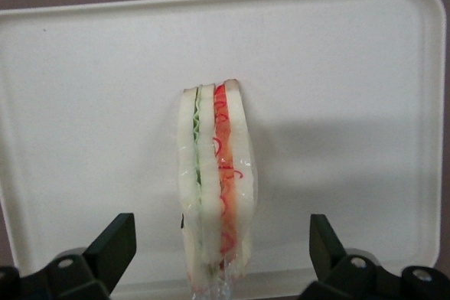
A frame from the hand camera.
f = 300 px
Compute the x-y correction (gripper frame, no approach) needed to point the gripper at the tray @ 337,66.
right by 0.090 m, then up by 0.085 m
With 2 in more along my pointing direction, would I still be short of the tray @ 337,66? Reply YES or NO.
YES
